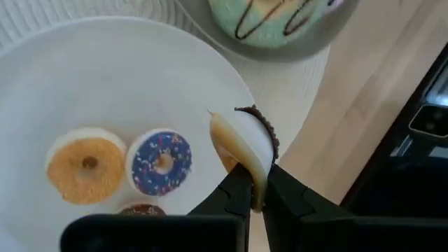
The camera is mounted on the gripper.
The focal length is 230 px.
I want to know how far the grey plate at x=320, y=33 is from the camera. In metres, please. 0.199
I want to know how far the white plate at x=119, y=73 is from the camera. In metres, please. 0.153
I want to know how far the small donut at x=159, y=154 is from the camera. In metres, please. 0.154
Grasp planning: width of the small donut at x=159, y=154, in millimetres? 46
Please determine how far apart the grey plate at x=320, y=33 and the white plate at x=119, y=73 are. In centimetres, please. 17.0
